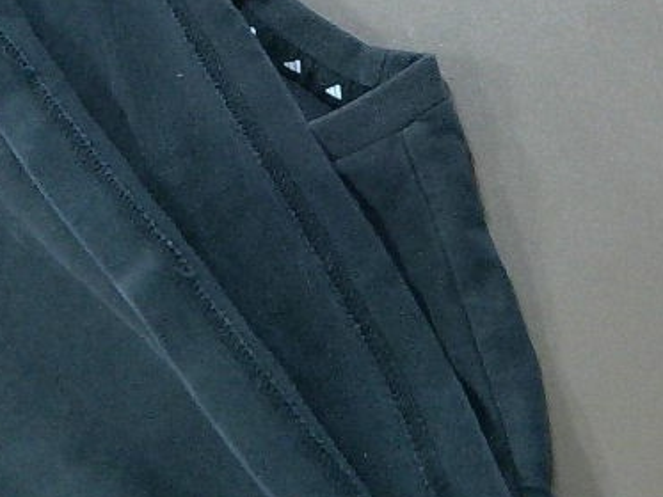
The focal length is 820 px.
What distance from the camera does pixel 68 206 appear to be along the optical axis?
27.6cm

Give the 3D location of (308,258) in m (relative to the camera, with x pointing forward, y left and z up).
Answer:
(0.261, 0.007, -0.003)

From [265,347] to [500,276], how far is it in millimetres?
74

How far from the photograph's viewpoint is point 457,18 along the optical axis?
258 millimetres

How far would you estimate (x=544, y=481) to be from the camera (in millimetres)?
233

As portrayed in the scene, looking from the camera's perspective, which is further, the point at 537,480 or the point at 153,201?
the point at 153,201

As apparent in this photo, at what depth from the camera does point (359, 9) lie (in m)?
0.270

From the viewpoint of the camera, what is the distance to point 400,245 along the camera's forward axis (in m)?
0.254

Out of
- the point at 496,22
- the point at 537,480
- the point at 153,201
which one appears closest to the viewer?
the point at 537,480

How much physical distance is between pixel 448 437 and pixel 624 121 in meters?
0.105

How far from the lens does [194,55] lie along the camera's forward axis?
0.279 m

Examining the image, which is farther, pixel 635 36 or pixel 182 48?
pixel 182 48

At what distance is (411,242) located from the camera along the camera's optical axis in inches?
9.91

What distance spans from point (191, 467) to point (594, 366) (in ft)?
0.417

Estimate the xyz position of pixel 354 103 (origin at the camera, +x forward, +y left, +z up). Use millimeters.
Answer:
(255, -7, 45)

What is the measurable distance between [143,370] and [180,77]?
10.0cm

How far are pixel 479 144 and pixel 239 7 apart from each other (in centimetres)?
9.7

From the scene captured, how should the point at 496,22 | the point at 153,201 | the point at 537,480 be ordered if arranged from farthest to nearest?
the point at 153,201 → the point at 496,22 → the point at 537,480

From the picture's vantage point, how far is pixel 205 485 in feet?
0.863

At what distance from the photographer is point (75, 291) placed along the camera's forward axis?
28.8 cm

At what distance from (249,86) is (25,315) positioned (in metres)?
0.114

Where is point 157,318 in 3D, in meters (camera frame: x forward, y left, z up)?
(0.260, 0.055, -0.022)
